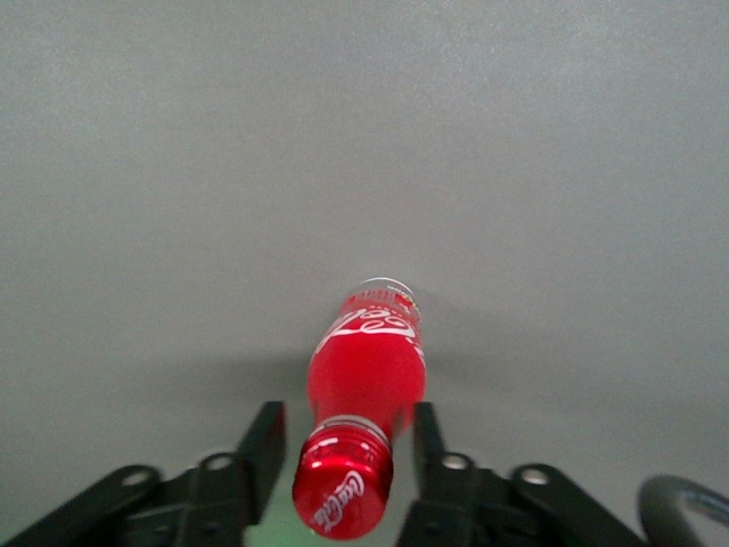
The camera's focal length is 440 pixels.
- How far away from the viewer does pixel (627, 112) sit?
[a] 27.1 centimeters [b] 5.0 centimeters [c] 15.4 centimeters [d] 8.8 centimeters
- a
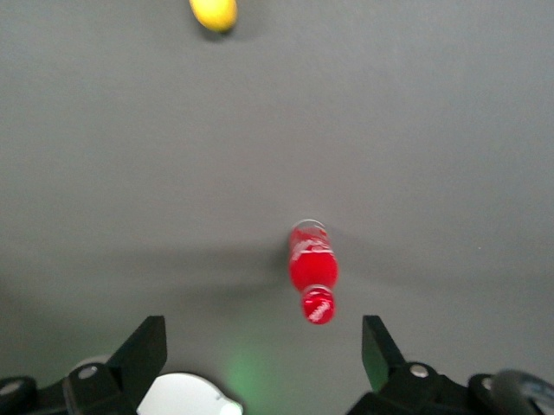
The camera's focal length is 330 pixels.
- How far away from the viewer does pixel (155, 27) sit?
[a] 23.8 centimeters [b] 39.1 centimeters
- b
